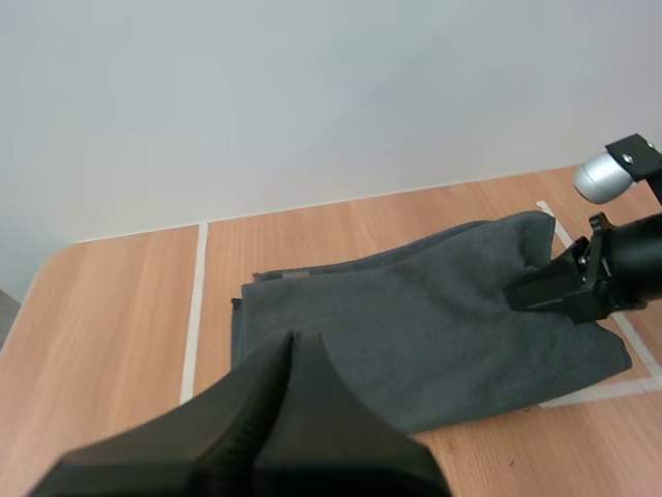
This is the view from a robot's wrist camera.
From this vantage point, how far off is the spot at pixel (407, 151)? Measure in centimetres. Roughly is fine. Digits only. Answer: 49
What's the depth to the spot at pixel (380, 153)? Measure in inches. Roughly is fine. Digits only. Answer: 19
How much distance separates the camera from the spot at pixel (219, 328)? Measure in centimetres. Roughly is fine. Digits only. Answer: 48
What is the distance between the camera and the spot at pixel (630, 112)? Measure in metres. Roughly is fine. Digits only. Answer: 0.48
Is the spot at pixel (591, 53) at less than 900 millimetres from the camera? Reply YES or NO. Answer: YES
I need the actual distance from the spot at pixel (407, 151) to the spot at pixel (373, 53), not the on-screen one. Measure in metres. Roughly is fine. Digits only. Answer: 0.13
